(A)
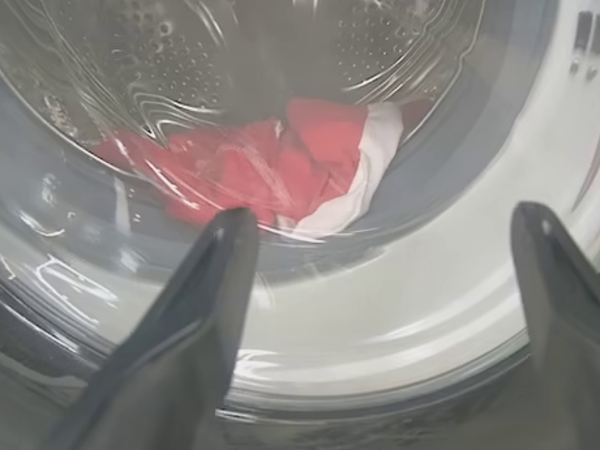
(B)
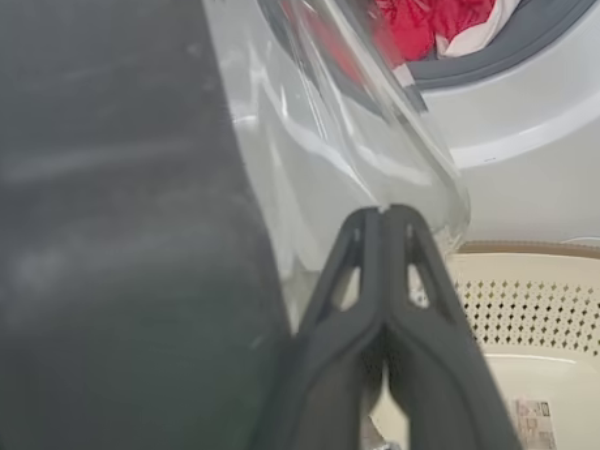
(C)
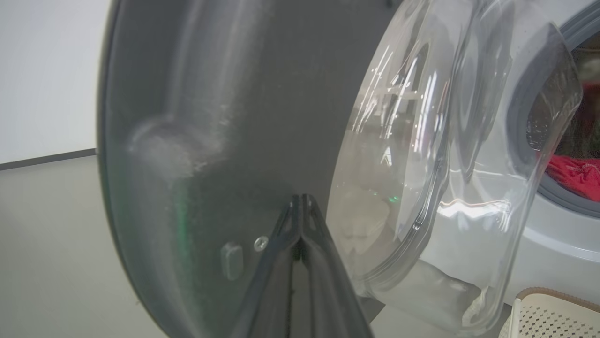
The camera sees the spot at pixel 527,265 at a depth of 18.1 inches.
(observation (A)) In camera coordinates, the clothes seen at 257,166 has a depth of 15.8 inches.
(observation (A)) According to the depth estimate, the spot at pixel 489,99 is 13.9 inches from the camera.
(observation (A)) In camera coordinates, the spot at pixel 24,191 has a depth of 14.4 inches.
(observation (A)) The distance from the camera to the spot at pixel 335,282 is 16.0 inches.
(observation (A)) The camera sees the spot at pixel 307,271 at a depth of 15.8 inches.
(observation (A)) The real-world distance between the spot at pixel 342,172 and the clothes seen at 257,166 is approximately 2.1 inches.
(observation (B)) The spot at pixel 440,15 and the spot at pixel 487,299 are 12.2 inches apart.
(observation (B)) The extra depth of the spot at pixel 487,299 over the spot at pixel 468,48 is 6.0 inches.
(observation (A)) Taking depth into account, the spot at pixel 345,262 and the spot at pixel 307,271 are 0.9 inches apart.
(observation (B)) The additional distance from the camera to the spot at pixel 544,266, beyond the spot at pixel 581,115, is 4.0 inches.
